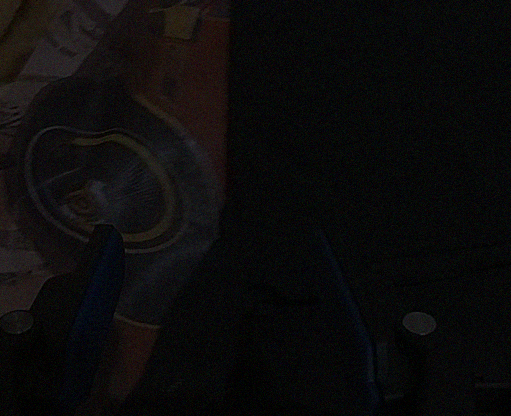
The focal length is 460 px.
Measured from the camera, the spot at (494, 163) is 0.214 m away.
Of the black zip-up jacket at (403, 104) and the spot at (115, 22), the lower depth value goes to the black zip-up jacket at (403, 104).
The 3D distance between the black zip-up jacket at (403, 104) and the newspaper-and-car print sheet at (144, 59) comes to 0.157 m.
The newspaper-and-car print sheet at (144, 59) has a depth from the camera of 0.264 m.
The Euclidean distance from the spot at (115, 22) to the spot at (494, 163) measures 0.258 m.
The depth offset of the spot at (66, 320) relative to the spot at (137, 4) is -0.211 m.
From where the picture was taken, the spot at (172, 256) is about 0.222 m away.
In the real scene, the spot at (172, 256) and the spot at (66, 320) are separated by 0.141 m, point to point.
